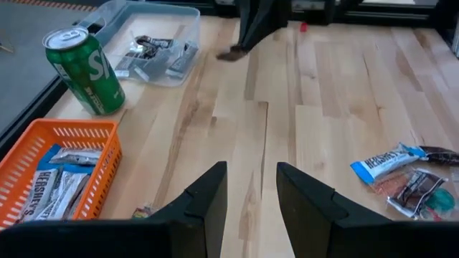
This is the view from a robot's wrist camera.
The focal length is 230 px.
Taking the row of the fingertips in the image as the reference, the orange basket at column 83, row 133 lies above it.
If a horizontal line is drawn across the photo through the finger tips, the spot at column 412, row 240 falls below it.
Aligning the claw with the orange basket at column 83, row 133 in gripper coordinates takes 20.6 cm to the left and 5.1 cm down.
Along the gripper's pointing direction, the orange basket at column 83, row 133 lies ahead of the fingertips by 18.7 cm.
